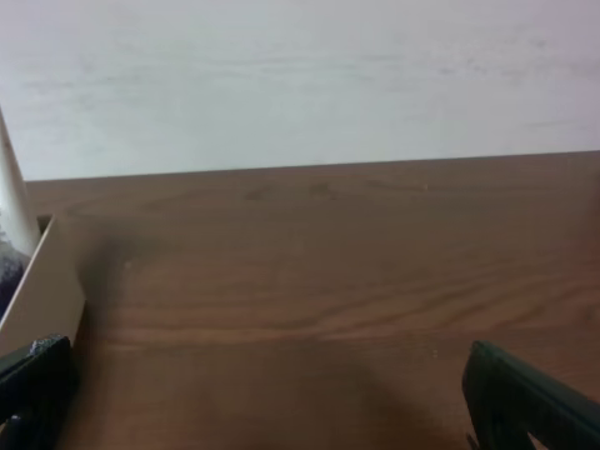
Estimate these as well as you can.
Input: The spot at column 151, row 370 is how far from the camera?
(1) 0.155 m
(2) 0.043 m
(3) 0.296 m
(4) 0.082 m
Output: (3)
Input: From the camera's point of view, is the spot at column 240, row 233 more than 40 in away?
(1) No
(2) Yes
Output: (1)
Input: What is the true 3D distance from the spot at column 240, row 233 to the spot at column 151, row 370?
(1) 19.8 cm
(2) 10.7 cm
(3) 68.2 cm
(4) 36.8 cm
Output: (1)
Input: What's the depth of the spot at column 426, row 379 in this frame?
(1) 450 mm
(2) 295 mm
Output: (2)
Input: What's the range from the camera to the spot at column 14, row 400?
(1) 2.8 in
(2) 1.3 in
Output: (1)
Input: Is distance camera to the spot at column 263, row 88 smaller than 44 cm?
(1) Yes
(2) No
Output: (2)
